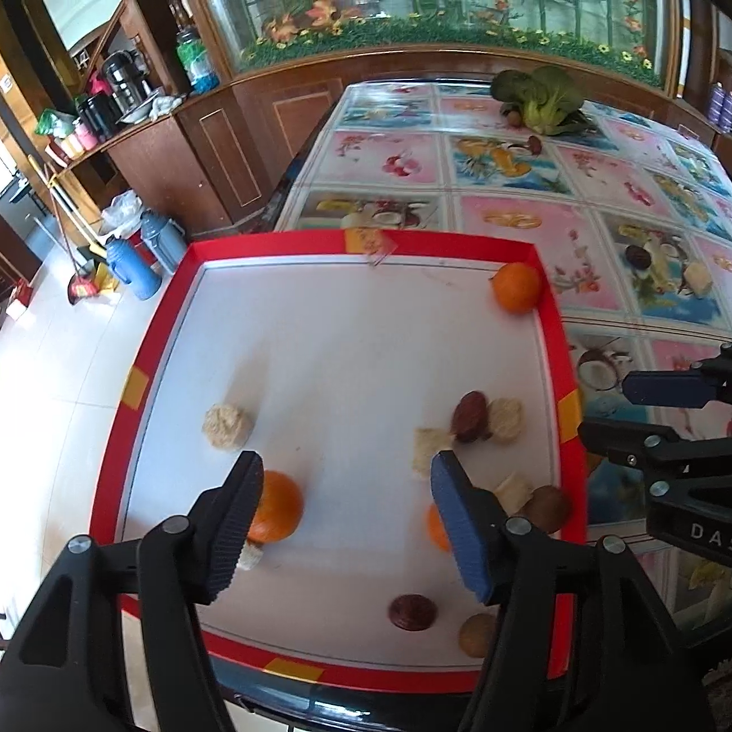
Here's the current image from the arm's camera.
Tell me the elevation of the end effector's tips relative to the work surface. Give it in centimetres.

4.9

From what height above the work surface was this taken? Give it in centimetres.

17.9

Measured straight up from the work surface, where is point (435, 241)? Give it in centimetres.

2.0

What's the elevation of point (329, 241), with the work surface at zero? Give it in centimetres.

1.8

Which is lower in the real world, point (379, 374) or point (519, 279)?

point (379, 374)

